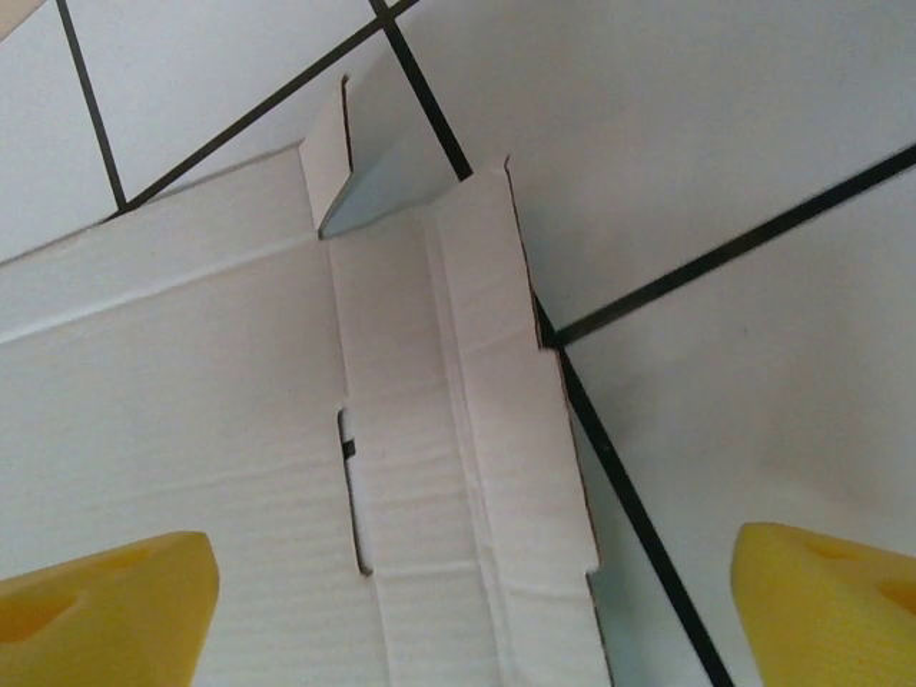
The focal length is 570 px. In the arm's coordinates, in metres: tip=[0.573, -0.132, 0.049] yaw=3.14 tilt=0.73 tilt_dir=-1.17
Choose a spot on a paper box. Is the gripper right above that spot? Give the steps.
Paper box: pixel (402, 540)
Spot straight below the gripper: (518, 534)
Offset right in the picture ≈ -0.027 m
Offset up in the picture ≈ -0.001 m
Picture right, in the arm's axes = (cos(yaw), sin(yaw)) = (cos(3.14), sin(3.14)) = (-1.000, 0.002)
Picture up, in the arm's axes = (-sin(yaw), cos(yaw)) = (-0.002, -1.000)
Move = offset right · picture right + offset up · picture up = -0.027 · (-1.000, 0.002) + (-0.001) · (-0.002, -1.000) = (0.027, 0.001) m
New position = tip + move = (0.573, -0.132) + (0.027, 0.001) = (0.600, -0.131) m
Length of the move = √(0.027² + 0.001²) = 0.027 m
Lined up (within 0.02 m)? 0.027 ≥ 0.02, so no
